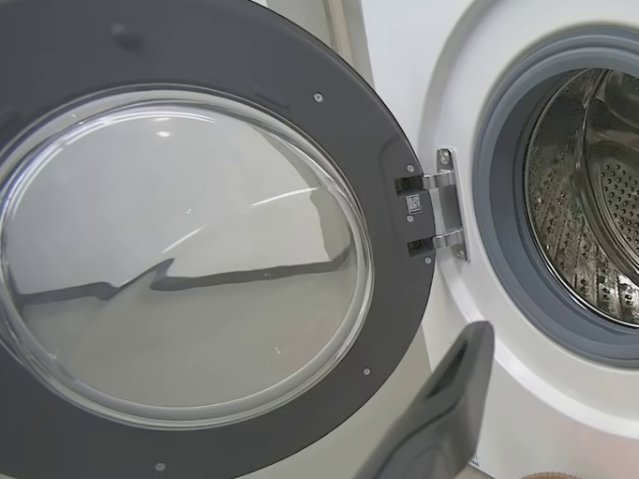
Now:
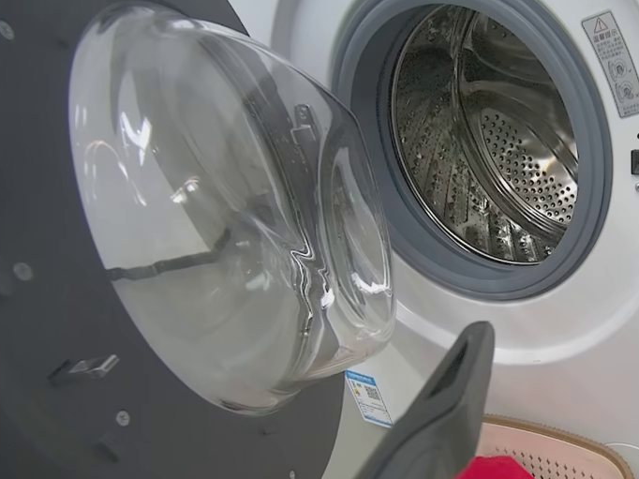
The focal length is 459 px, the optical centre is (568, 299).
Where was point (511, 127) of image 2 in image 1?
[631, 178]
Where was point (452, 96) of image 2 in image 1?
[577, 143]
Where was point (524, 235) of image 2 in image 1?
[629, 287]
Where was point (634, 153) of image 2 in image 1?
out of view
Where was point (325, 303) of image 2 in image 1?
hidden
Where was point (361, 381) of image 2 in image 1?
hidden
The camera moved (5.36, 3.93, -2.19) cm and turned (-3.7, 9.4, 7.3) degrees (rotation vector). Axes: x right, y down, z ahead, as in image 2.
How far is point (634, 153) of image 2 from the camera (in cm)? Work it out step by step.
In image 1: out of view, so can't triangulate
Depth ≈ 41.1 cm
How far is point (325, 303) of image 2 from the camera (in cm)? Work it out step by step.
In image 1: hidden, so can't triangulate
Depth ≈ 33.0 cm
